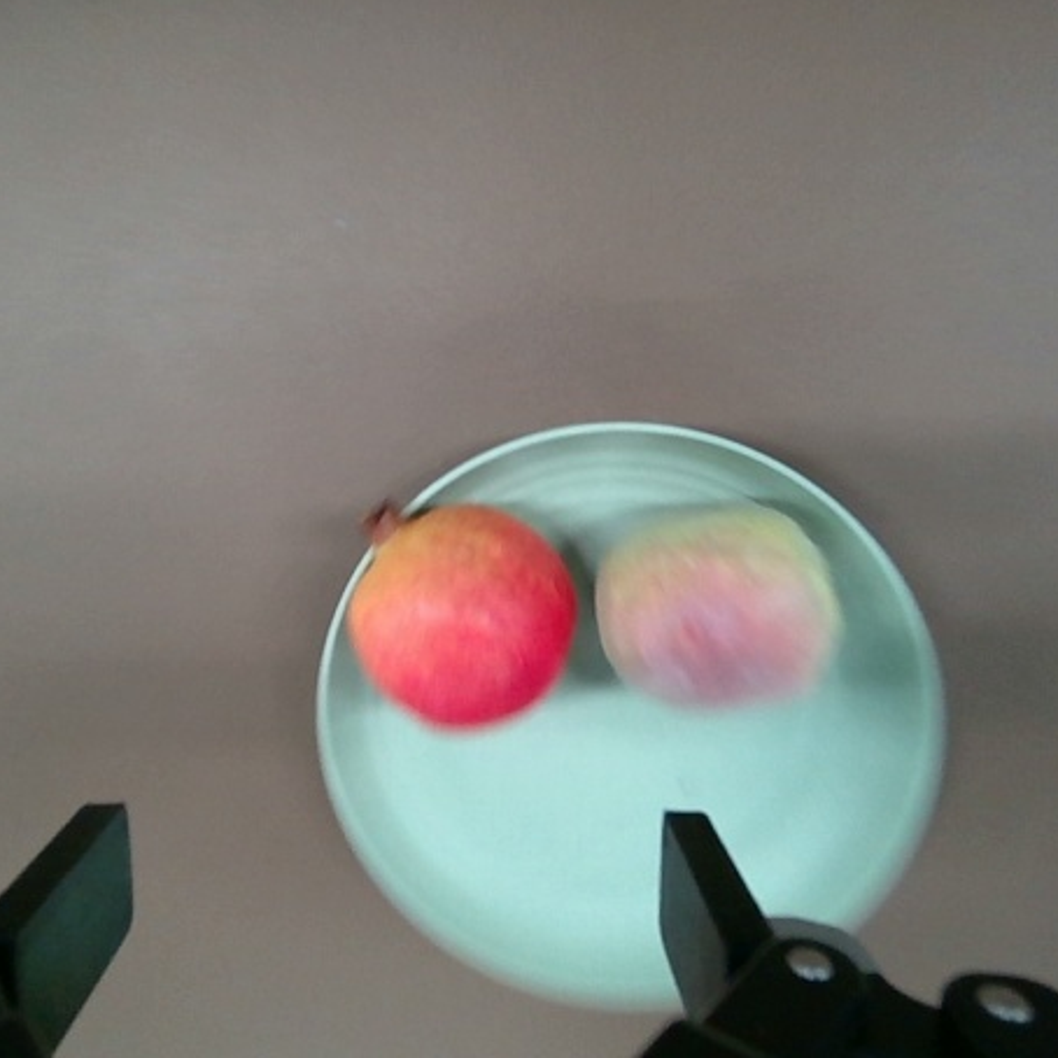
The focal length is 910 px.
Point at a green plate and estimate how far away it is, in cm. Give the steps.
Pixel: (511, 835)
Opposite edges: (345, 833), (906, 586)
Apparent size = sqrt((906 - 345)**2 + (833 - 586)**2) = 613 px
Physical size ~ 23.1 cm
Distance from the camera = focal length * physical size / apparent size = 910 * 23.1 / 613 = 34.3 cm
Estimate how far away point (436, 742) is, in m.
0.362
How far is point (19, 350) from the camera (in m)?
0.371
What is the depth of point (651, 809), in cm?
35.7
